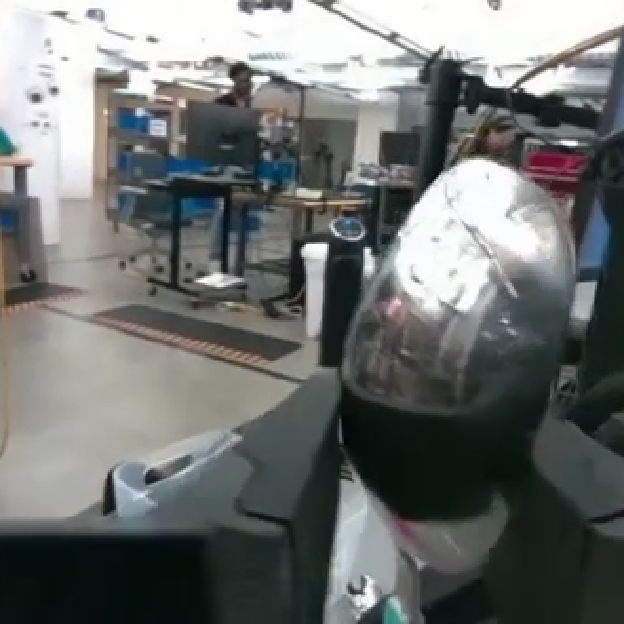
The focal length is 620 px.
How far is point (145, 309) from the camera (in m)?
4.544
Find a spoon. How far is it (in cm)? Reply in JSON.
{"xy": [457, 328], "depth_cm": 8.3}
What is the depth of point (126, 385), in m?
3.182
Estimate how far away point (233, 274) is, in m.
5.148
